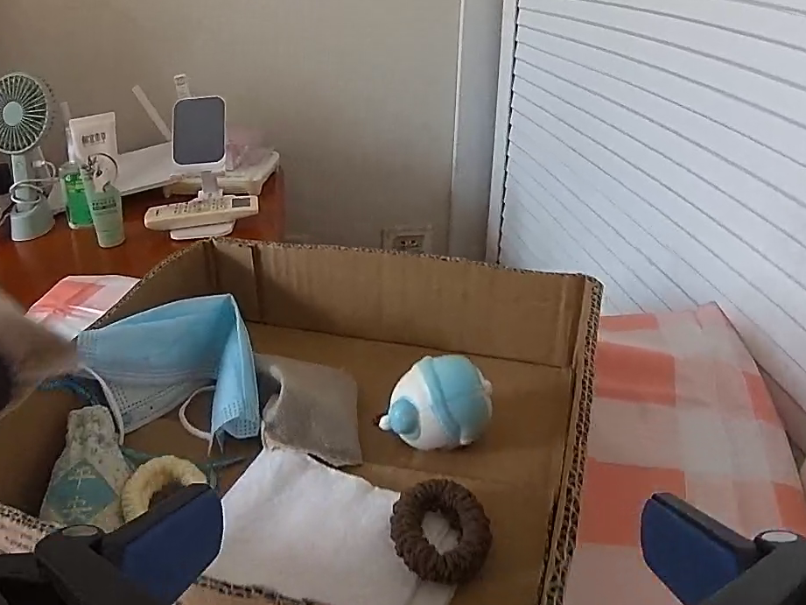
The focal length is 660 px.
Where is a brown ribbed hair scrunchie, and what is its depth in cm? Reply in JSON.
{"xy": [444, 495], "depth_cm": 27.4}
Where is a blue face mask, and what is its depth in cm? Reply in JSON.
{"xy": [157, 356], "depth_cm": 32.4}
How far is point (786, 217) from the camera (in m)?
0.395
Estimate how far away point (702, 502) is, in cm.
31.3
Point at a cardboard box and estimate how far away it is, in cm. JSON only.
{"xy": [366, 313], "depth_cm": 41.2}
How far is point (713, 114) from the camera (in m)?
0.460
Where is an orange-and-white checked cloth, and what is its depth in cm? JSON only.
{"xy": [682, 408], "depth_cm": 37.8}
